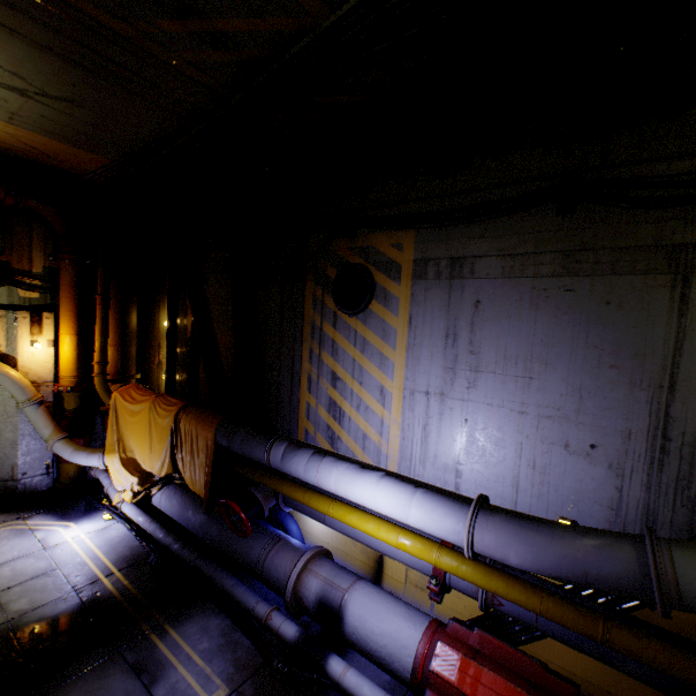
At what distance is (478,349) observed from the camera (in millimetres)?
4796

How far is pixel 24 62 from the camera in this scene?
178 inches

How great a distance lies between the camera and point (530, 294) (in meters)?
4.43

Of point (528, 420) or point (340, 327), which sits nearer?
point (528, 420)

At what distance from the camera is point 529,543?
3361 millimetres

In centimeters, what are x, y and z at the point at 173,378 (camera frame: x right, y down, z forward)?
(-435, 76, 913)

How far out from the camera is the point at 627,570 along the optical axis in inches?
115

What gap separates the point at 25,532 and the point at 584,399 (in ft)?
30.8

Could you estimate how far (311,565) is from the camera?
205 inches

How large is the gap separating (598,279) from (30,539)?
9.69m

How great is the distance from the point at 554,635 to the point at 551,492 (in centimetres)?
138

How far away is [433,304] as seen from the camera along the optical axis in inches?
203

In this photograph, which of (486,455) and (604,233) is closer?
(604,233)

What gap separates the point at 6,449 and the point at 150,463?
3395 millimetres

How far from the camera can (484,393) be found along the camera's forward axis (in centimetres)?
476

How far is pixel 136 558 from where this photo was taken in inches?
244

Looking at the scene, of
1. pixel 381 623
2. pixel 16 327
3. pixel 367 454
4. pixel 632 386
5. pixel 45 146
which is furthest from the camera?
pixel 16 327

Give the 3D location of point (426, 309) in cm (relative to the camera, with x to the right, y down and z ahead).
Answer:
(111, -54, 521)

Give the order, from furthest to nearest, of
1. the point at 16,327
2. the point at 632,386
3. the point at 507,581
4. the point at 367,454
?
the point at 16,327 > the point at 367,454 > the point at 632,386 > the point at 507,581

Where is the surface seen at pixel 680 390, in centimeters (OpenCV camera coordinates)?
(325, 41, 365)

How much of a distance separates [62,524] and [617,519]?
9.06 m

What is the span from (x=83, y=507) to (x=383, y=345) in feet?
23.9

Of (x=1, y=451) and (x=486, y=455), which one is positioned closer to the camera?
(x=486, y=455)
